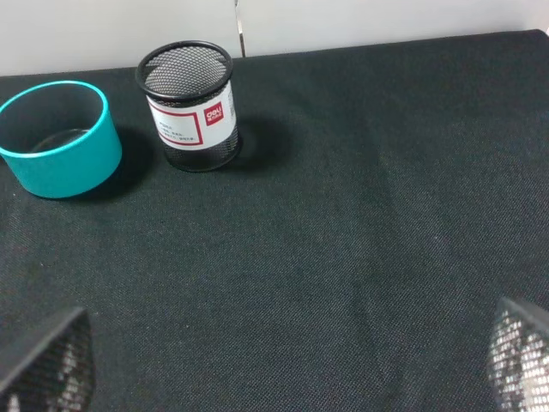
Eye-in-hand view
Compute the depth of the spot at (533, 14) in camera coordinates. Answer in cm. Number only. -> 68.2
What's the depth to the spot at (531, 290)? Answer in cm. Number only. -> 42.2
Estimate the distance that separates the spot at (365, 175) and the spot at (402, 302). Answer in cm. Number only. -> 14.5
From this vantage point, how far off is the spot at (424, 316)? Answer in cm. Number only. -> 40.8
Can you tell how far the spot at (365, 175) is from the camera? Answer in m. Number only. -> 0.514
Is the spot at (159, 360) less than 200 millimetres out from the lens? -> no
